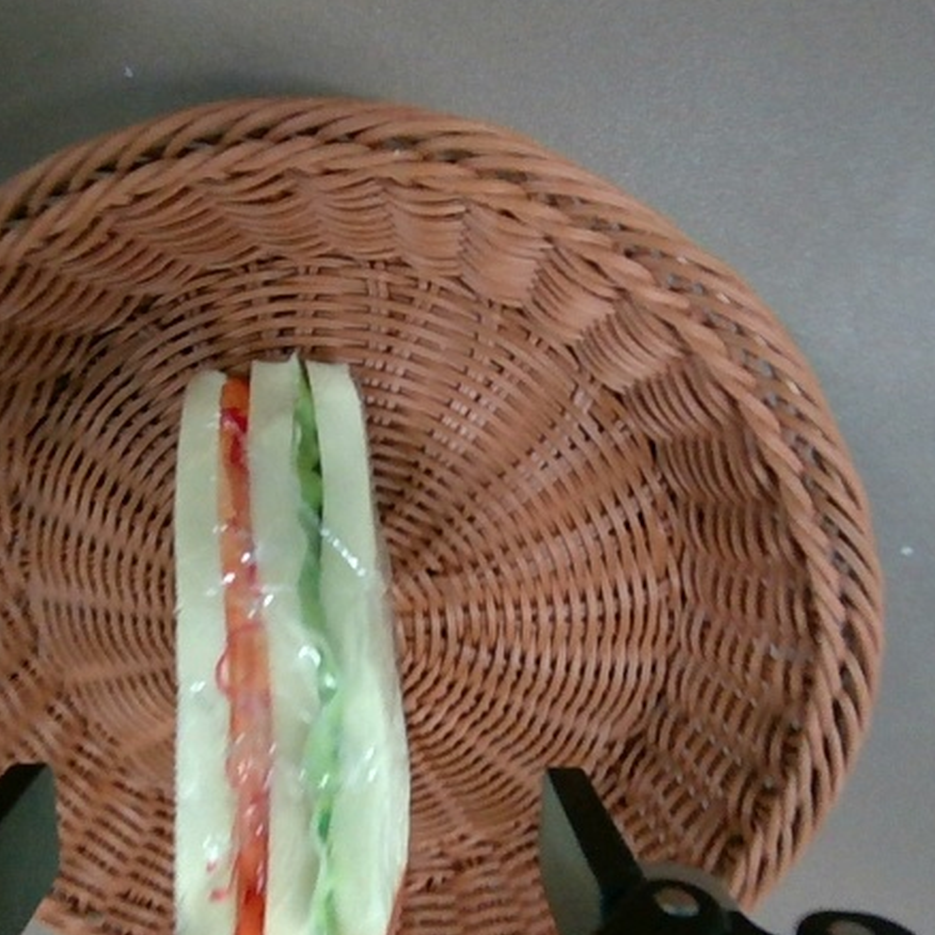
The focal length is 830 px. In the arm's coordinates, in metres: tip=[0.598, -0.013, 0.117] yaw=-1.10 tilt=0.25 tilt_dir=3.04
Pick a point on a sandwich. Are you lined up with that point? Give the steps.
Sandwich: at (284, 694)
Going straight down, the gripper lands at: (329, 697)
Offset right in the picture ≈ -0.010 m
Offset up in the picture ≈ 0.001 m
Picture right, in the arm's axes = (cos(yaw), sin(yaw)) = (cos(-1.10), sin(-1.10)) = (0.454, -0.891)
Picture up, in the arm's axes = (-sin(yaw), cos(yaw)) = (0.891, 0.454)
Move = offset right × picture right + offset up × picture up = -0.010 × (0.454, -0.891) + 0.001 × (0.891, 0.454) = (-0.004, 0.009) m
New position = tip + move = (0.598, -0.013) + (-0.004, 0.009) = (0.594, -0.004) m
Distance to move = √((-0.004)² + 0.009²) = 0.010 m
Lined up (within 0.02 m)? 0.010 < 0.02, so yes
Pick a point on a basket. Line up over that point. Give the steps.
Basket: at (679, 630)
Going straight down, the gripper lands at: (329, 697)
Offset right in the picture ≈ 0.095 m
Offset up in the picture ≈ -0.018 m, ignoring height (the point only appears above the landing spot because of the viewpoint)
Picture right, in the arm's axes = (cos(yaw), sin(yaw)) = (cos(-1.10), sin(-1.10)) = (0.454, -0.891)
Picture up, in the arm's axes = (-sin(yaw), cos(yaw)) = (0.891, 0.454)
Move = offset right × picture right + offset up × picture up = 0.095 × (0.454, -0.891) + (-0.018) × (0.891, 0.454) = (0.027, -0.093) m
New position = tip + move = (0.598, -0.013) + (0.027, -0.093) = (0.625, -0.106) m
Distance to move = √(0.027² + (-0.093)²) = 0.097 m
Lined up to begin with (within 0.02 m)? 0.097 ≥ 0.02, so no
